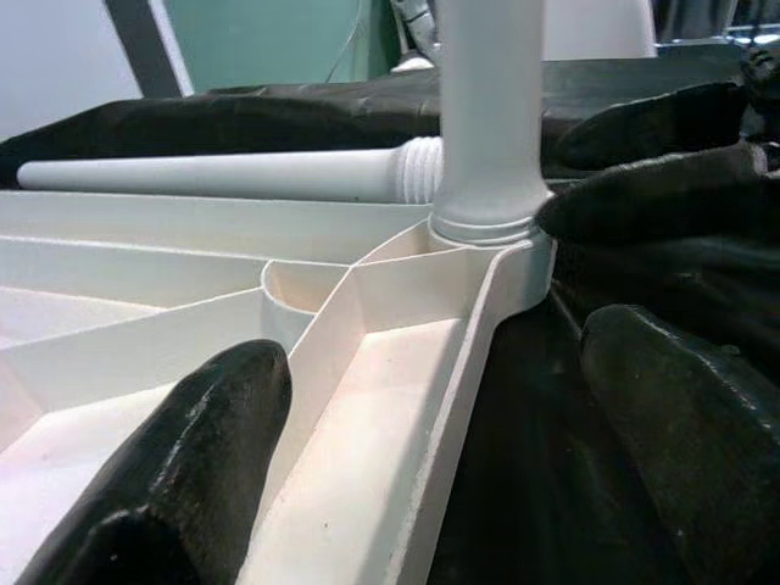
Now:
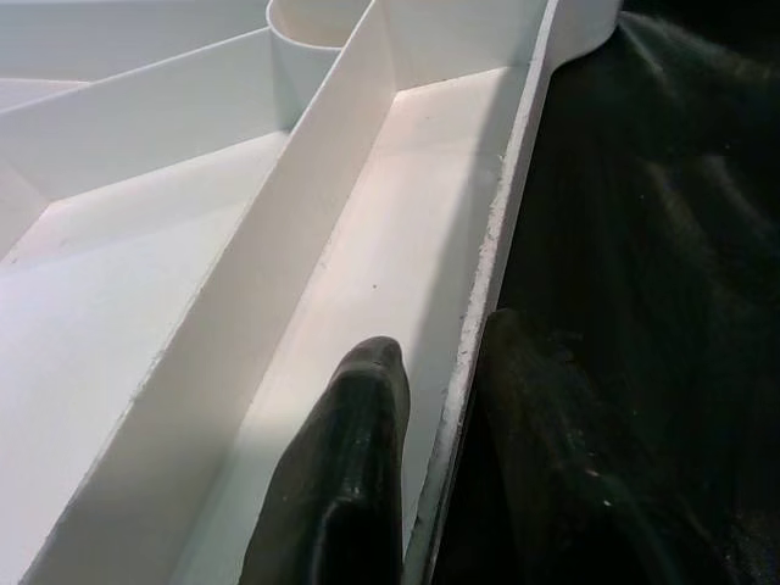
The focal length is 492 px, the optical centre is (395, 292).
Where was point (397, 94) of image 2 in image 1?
[365, 336]
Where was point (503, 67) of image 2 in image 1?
[455, 319]
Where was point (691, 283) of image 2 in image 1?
[594, 532]
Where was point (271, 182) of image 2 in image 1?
hidden
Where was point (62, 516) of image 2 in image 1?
out of view
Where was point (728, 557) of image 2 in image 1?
out of view
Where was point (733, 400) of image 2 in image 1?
out of view
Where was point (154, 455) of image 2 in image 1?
out of view
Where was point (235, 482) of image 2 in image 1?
out of view
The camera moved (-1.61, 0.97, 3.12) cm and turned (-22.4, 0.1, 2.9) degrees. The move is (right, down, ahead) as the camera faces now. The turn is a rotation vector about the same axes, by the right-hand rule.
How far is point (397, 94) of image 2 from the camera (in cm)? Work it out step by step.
Match in image 1: (365, 336)
Lens distortion: small
Corrected for the turn = (365, 336) rotated by (22.4, -0.1, -2.9) degrees = (360, 141)
Shift in y = 141 − 94 = 47 px
Pixels from centre = 141 − 292 = -151 px
Depth = (focal length × move down − pixels from centre × move ahead) ÷ shift = (492 × 0.97 − (-151) × 3.12) ÷ 47 = (477.24 − (-471.12)) ÷ 47 = 948.36 ÷ 47 = 20.2 cm
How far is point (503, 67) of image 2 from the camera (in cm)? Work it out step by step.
Match in image 1: (455, 319)
Lens distortion: small
Corrected for the turn = (455, 319) rotated by (22.4, -0.1, -2.9) degrees = (454, 117)
Shift in y = 117 − 67 = 50 px
Pixels from centre = 117 − 292 = -175 px
Depth = (focal length × move down − pixels from centre × move ahead) ÷ shift = (492 × 0.97 − (-175) × 3.12) ÷ 50 = (477.24 − (-546)) ÷ 50 = 1023.24 ÷ 50 = 20.5 cm
